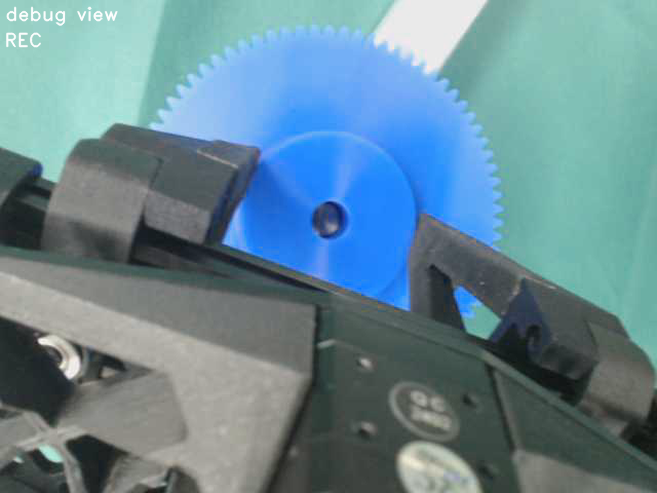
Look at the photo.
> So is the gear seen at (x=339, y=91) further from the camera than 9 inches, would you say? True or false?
False
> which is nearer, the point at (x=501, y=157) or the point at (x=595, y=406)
The point at (x=595, y=406)
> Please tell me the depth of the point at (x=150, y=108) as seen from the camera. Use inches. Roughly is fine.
10 inches
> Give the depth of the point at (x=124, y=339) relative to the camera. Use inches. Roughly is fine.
4 inches
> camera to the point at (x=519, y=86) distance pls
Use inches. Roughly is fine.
10 inches
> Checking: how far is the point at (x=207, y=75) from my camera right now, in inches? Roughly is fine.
7 inches
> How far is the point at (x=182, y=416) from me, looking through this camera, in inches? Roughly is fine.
4 inches
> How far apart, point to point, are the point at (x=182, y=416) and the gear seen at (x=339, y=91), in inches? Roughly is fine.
4 inches
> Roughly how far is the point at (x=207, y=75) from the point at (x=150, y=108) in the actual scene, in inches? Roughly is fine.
4 inches
